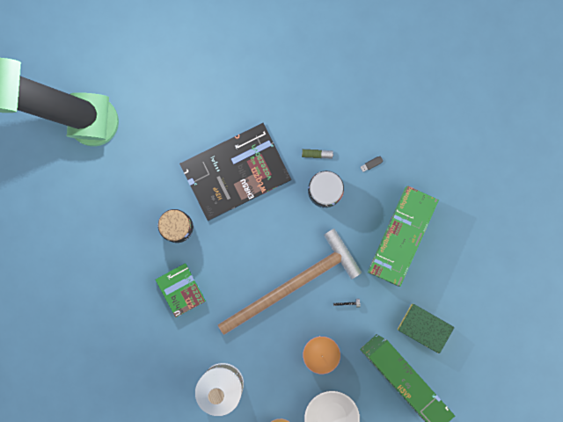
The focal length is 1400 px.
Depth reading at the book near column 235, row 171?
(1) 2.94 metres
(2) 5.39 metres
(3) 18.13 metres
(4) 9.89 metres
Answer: (1) 2.94 metres
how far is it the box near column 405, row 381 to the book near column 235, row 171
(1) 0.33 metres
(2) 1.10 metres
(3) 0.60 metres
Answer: (3) 0.60 metres
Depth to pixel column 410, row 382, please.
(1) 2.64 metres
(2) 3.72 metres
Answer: (1) 2.64 metres
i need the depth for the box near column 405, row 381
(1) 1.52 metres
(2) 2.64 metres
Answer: (2) 2.64 metres
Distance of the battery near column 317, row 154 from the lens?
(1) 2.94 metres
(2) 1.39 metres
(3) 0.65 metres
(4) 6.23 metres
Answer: (1) 2.94 metres
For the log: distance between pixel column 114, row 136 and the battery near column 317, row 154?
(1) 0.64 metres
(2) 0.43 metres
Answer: (2) 0.43 metres
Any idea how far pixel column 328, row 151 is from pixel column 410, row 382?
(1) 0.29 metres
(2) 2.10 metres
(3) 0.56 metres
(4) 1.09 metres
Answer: (3) 0.56 metres
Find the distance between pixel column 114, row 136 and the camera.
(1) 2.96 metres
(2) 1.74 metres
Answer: (1) 2.96 metres
